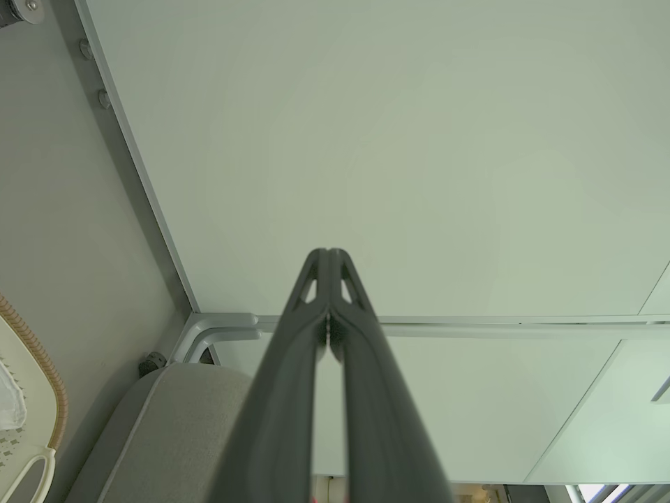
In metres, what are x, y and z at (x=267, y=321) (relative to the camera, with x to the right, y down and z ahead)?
(-0.179, 0.187, 0.911)

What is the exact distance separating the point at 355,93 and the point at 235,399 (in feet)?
1.959

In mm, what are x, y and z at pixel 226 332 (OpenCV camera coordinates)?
(-294, 221, 921)

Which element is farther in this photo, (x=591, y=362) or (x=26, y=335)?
(x=591, y=362)

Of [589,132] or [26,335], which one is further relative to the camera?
[589,132]

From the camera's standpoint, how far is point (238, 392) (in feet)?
2.161

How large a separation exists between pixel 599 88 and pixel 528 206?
222 mm

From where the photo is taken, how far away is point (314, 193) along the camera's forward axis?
2.241ft

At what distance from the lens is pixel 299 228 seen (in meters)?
0.734

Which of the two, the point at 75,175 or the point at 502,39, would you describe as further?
the point at 75,175

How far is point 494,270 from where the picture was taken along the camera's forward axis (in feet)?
2.539

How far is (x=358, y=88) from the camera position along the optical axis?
56.2 centimetres

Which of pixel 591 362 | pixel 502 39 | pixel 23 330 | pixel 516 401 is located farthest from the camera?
pixel 516 401

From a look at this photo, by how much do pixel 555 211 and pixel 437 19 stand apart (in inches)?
16.64

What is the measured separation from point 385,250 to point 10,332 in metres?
0.630

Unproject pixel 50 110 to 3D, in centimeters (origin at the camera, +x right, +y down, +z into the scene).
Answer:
(-47.4, -23.5, 52.3)

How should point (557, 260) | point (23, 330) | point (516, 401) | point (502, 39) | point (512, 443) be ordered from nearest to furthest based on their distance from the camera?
point (23, 330) → point (502, 39) → point (557, 260) → point (516, 401) → point (512, 443)

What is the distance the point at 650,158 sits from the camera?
59.9 centimetres

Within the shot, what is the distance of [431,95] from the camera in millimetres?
562

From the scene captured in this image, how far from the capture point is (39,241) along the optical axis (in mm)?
512

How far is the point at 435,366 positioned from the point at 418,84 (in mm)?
757

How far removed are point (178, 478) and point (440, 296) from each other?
0.639 meters

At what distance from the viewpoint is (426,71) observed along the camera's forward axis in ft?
1.773
